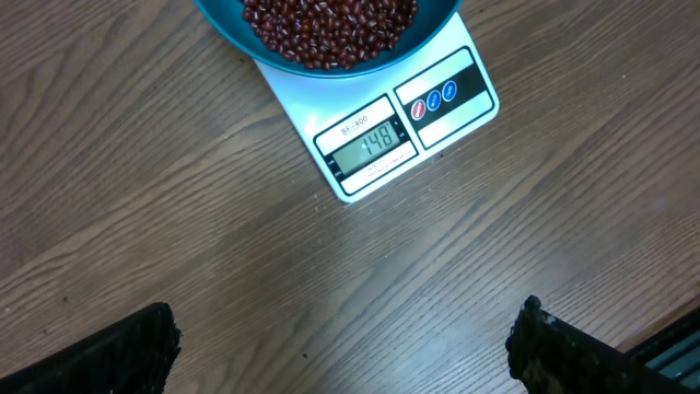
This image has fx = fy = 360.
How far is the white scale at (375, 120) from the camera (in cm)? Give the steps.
Real span ≈ 15.2 cm
Opposite edges: (301, 135), (469, 37)
Span in the image = sqrt((469 - 301)^2 + (135 - 37)^2) = 194 px
Depth = focal length * real span / span in the image = 360 * 15.2 / 194 = 28.2 cm
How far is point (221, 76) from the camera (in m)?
0.287
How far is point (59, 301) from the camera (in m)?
0.298
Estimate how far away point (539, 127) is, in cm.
30.9
